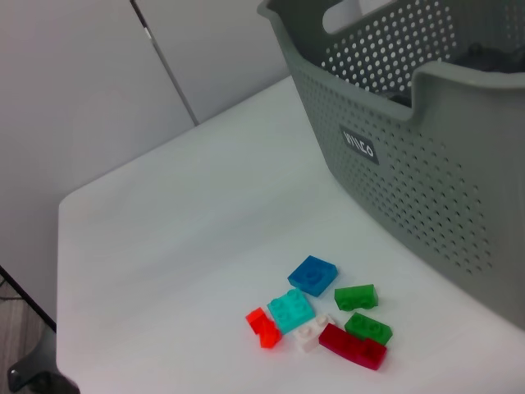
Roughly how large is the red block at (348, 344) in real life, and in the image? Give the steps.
Physical span ~ 4.9 cm
Endpoints: (321, 333), (383, 360)
Apparent span = sqrt((383 - 321)**2 + (360 - 333)**2) = 68 px
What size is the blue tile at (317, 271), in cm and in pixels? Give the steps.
Physical span ~ 3.5 cm
Endpoints: (300, 289), (327, 262)
Apparent span = sqrt((327 - 300)**2 + (289 - 262)**2) = 38 px
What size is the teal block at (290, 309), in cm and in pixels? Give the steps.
Physical span ~ 3.1 cm
Endpoints: (274, 319), (307, 300)
Apparent span = sqrt((307 - 274)**2 + (319 - 300)**2) = 38 px
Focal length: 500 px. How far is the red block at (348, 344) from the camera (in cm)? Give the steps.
Distance = focal length * physical span / apparent span = 500 * 4.9 / 68 = 36.0 cm
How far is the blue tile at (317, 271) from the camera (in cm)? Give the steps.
Distance = focal length * physical span / apparent span = 500 * 3.5 / 38 = 46.1 cm
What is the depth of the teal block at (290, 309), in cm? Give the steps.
Distance = focal length * physical span / apparent span = 500 * 3.1 / 38 = 40.8 cm
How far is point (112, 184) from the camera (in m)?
0.76
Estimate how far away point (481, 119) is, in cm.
23.7
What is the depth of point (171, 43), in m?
0.75
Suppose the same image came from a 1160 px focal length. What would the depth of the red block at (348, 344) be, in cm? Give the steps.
Distance = focal length * physical span / apparent span = 1160 * 4.9 / 68 = 83.6 cm
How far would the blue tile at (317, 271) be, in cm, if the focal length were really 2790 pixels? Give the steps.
Distance = focal length * physical span / apparent span = 2790 * 3.5 / 38 = 257.0 cm
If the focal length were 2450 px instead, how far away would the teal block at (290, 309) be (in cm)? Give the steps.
Distance = focal length * physical span / apparent span = 2450 * 3.1 / 38 = 199.9 cm
